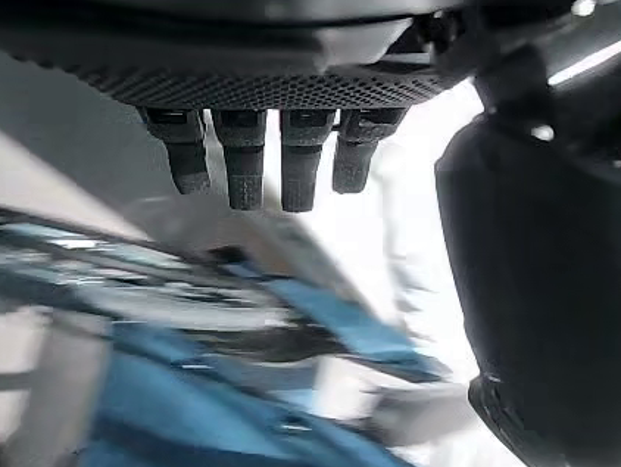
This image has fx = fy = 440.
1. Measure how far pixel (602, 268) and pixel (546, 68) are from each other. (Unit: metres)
Around 0.025 m
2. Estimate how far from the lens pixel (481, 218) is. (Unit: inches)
Around 2.7 in
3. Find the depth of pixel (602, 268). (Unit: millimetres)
Around 56 mm
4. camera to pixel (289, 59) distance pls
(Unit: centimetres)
Around 6.5 cm
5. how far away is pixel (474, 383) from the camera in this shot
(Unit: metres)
Around 0.091 m
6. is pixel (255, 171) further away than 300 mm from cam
Nope
